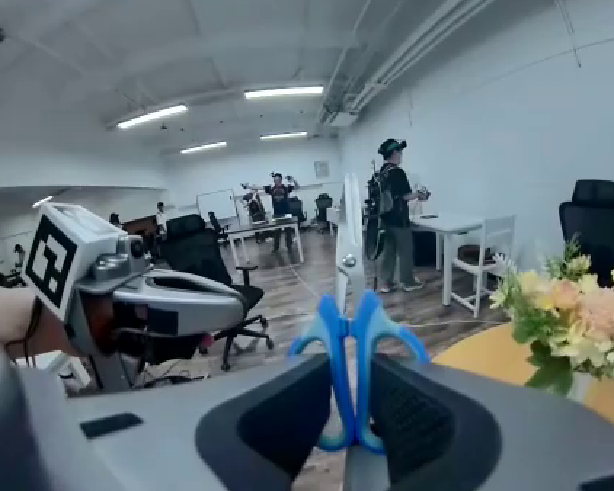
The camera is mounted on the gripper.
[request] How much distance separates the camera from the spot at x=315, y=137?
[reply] about 18 ft
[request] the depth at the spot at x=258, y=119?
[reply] about 18 ft
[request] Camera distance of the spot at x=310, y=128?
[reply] about 18 ft
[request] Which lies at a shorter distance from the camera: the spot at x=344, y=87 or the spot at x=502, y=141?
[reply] the spot at x=502, y=141
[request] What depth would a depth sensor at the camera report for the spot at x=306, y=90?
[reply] about 10 ft
